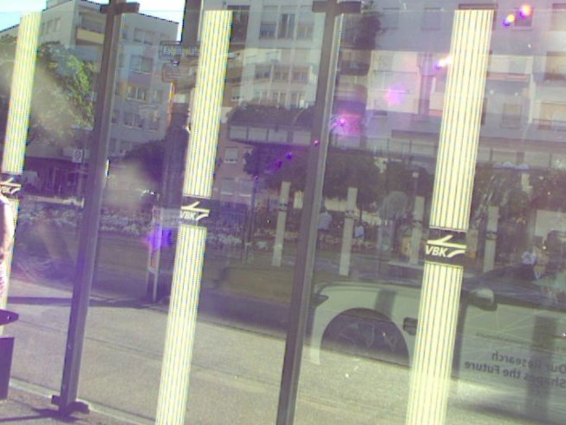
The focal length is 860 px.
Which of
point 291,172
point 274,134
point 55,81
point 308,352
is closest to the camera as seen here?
point 308,352

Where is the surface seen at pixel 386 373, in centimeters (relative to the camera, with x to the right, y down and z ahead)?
(103, 156, 878)

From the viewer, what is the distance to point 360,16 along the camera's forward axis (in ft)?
13.0

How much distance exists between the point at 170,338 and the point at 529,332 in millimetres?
6676

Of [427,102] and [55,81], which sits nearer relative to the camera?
[427,102]

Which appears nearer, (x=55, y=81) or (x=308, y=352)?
(x=308, y=352)

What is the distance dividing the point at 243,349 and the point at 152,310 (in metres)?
2.68

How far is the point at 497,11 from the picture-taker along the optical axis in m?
3.67

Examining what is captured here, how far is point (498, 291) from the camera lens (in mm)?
19065

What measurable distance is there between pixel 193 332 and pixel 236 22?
220 inches

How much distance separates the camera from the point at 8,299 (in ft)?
15.9

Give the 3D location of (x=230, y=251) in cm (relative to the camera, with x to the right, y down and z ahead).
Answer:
(-140, 96, 2226)

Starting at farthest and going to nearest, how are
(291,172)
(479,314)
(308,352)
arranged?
(291,172) > (479,314) > (308,352)

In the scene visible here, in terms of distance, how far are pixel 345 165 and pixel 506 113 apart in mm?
21428

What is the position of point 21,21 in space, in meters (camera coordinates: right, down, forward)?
(-1.53, -1.07, 4.88)

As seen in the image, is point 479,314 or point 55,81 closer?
point 479,314

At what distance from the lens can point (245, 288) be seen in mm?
14311

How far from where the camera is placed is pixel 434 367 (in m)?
9.61

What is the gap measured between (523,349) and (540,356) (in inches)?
11.1

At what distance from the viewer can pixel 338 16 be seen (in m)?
3.95

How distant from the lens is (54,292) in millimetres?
11162

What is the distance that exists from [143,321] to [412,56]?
47.6 m

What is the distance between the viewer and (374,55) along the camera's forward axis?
55665mm
